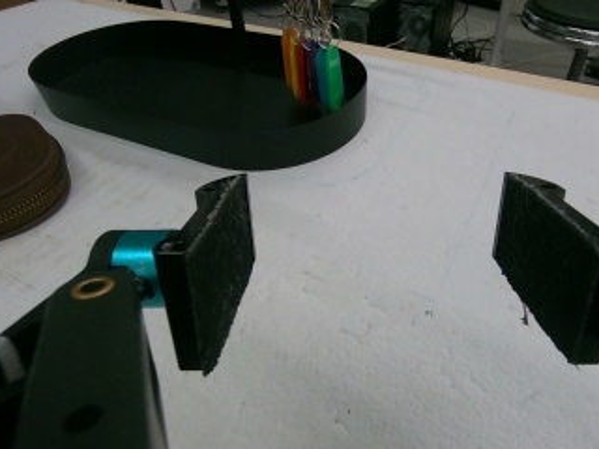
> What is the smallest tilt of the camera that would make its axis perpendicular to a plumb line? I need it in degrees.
about 44°
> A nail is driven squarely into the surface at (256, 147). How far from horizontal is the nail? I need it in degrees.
about 1°
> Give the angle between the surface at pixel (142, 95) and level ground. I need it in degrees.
about 1°
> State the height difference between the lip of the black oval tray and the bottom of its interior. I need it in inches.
about 1.1 inches
